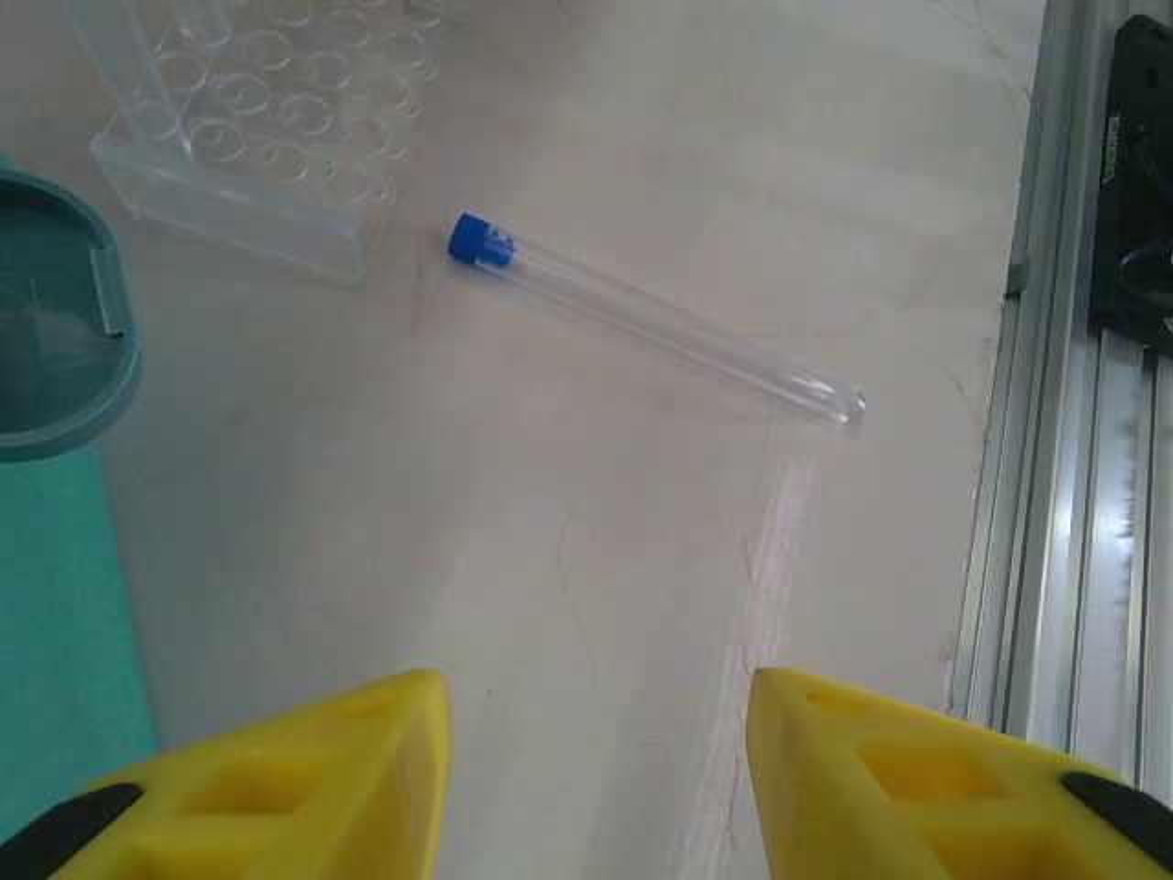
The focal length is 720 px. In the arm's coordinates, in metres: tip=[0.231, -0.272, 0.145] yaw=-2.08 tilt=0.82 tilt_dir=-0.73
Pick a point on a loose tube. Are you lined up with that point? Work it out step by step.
Loose tube: at (653, 340)
Where the gripper would land if lowered straight down: (501, 702)
Offset right in the picture ≈ 0.051 m
Offset up in the picture ≈ 0.124 m
Picture right, in the arm's axes = (cos(yaw), sin(yaw)) = (cos(-2.08), sin(-2.08)) = (-0.487, -0.873)
Picture up, in the arm's axes = (-sin(yaw), cos(yaw)) = (0.873, -0.487)
Move = offset right * picture right + offset up * picture up = 0.051 * (-0.487, -0.873) + 0.124 * (0.873, -0.487) = (0.083, -0.105) m
New position = tip + move = (0.231, -0.272) + (0.083, -0.105) = (0.314, -0.377) m
Length of the move = sqrt(0.083^2 + (-0.105)^2) = 0.134 m
Lined up (within 0.02 m)? 0.134 >= 0.02, so no
